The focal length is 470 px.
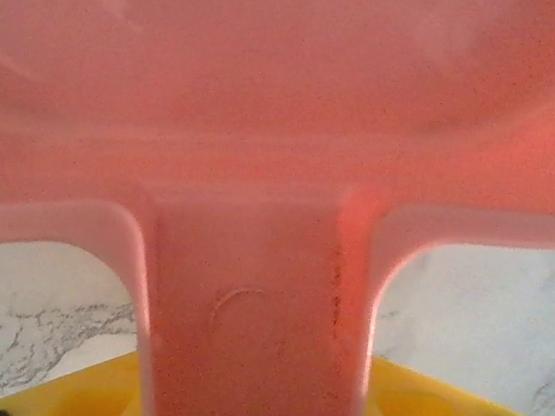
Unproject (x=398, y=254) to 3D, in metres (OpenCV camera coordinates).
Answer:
(0.013, 0.005, 0.052)

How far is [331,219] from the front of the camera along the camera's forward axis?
53mm

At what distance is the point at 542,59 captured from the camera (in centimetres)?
7.5

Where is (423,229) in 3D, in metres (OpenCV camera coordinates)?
(0.016, 0.002, 0.052)

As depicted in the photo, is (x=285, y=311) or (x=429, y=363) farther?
(x=429, y=363)

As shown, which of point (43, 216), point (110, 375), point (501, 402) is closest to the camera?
point (43, 216)

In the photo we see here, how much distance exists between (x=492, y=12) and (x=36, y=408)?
0.092 meters

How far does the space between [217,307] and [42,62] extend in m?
0.048

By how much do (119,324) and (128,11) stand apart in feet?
0.210

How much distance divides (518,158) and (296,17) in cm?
3.9

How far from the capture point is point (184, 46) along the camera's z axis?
0.240 ft

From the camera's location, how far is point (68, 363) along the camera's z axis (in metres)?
0.103

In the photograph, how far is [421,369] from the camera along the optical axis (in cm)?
11.6

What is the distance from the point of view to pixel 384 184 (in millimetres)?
58

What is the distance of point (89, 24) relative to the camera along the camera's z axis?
70mm

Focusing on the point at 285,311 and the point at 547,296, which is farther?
the point at 547,296

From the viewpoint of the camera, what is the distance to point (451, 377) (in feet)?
0.388

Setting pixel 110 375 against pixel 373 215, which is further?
pixel 110 375

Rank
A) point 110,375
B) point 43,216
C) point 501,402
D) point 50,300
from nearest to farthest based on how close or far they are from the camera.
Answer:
point 43,216 < point 110,375 < point 50,300 < point 501,402

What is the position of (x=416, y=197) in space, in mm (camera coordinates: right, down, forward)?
(16, -1, 55)

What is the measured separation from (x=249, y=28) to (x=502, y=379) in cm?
10.5

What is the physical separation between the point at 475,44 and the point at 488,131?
0.016 m

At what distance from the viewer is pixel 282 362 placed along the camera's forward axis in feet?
0.180
